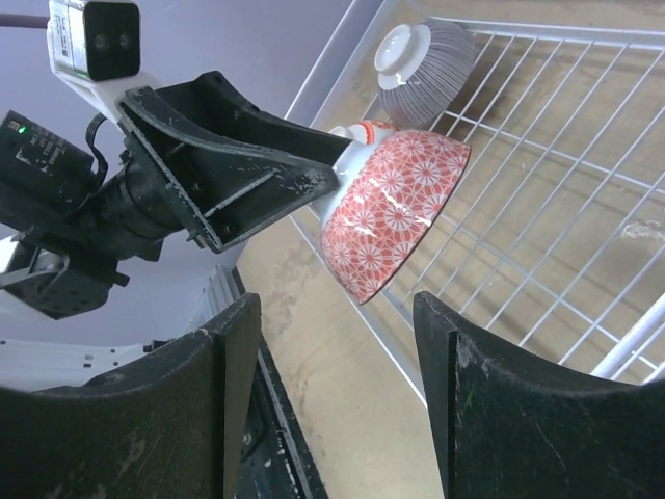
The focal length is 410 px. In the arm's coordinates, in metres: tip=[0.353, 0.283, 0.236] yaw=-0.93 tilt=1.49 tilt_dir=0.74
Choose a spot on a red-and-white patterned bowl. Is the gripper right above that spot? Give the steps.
Red-and-white patterned bowl: pixel (394, 202)
Going straight down, the gripper lands at: (584, 390)
Gap right in the picture ≈ 0.004 m
Gap up in the picture ≈ 0.061 m
Picture right, in the arm's axes = (cos(yaw), sin(yaw)) = (cos(-0.93), sin(-0.93)) = (0.598, -0.802)
Picture up, in the arm's axes = (-sin(yaw), cos(yaw)) = (0.802, 0.598)
Move = gap right · picture right + gap up · picture up = 0.004 · (0.598, -0.802) + 0.061 · (0.802, 0.598) = (0.051, 0.033) m
Target = tip + move = (0.353, 0.283) + (0.051, 0.033) = (0.404, 0.316) m
Length of the move = √(0.051² + 0.033²) = 0.061 m
Lined up (within 0.02 m)? 0.061 ≥ 0.02, so no
